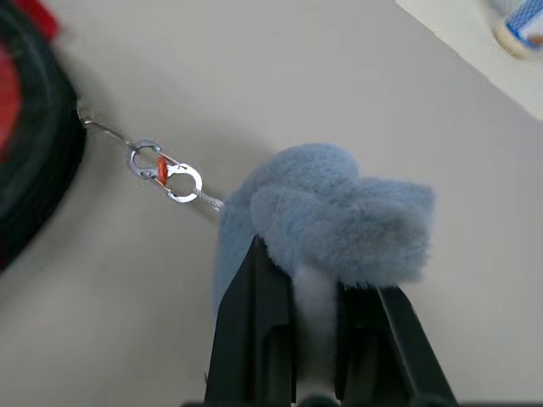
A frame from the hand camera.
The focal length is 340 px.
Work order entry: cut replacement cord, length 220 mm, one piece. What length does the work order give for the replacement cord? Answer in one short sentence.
The work order gives a length of 220 mm.

Depth of the surface at (307, 365) from the viewer?
Somewhere near 6.5 centimetres.

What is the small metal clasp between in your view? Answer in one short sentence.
The metal clasp is between the round black and red object and the fuzzy light blue item.

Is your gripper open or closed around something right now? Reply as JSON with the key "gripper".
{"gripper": "closed"}

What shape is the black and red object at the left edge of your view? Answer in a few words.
Round, like a disc

